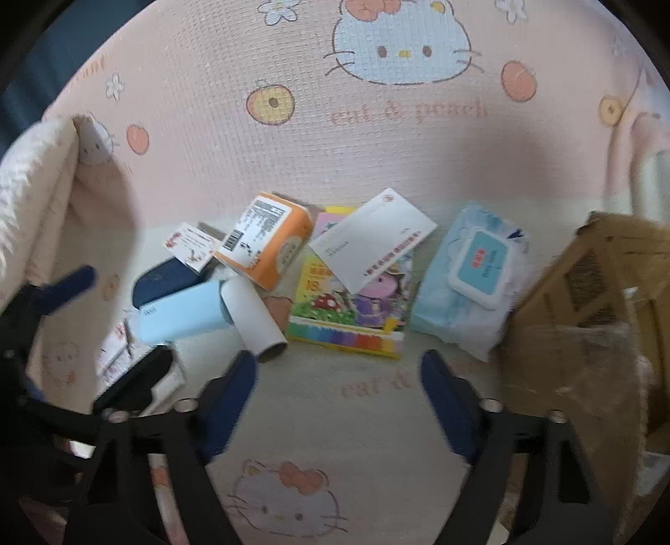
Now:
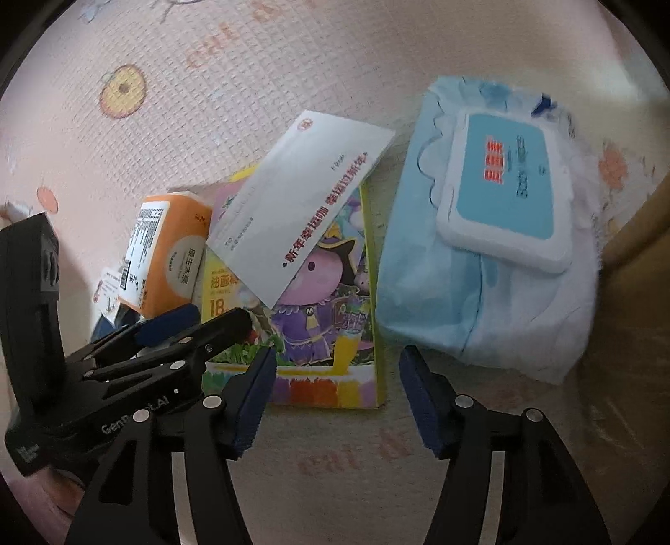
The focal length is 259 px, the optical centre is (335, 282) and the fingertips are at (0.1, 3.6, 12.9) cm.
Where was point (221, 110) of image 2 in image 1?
[338, 161]
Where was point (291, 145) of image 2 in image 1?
[377, 208]
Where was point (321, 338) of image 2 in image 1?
[379, 315]
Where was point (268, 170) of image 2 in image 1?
[360, 218]
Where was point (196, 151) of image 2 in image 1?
[307, 178]
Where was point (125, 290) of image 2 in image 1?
[231, 251]
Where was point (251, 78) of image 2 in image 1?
[366, 151]
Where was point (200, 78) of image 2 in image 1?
[334, 133]
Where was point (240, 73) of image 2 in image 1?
[361, 145]
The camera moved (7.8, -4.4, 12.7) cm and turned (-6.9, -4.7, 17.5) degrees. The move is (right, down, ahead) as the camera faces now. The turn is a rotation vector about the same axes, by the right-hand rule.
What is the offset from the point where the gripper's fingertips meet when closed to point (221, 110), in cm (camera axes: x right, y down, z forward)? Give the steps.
In image 1: (338, 161)
Lens distortion: too large to triangulate
Estimated depth ≈ 17.9 cm
Right of the camera ≈ -10.3 cm
Down from the camera ≈ -15.6 cm
Offset = (right, down, depth) - fingertips = (-10.3, -15.6, 17.9) - (0.1, 3.6, 12.9) = (-10.4, -19.2, 5.0) cm
Between the fingers? no
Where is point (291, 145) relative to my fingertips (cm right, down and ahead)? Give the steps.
In image 1: (377, 208)
Lens distortion: too large to triangulate
Estimated depth ≈ 18.1 cm
Right of the camera ≈ -3.5 cm
Down from the camera ≈ -10.7 cm
Offset = (right, down, depth) - fingertips = (-3.5, -10.7, 18.1) - (0.1, 3.6, 12.9) = (-3.6, -14.3, 5.2) cm
Between the fingers? no
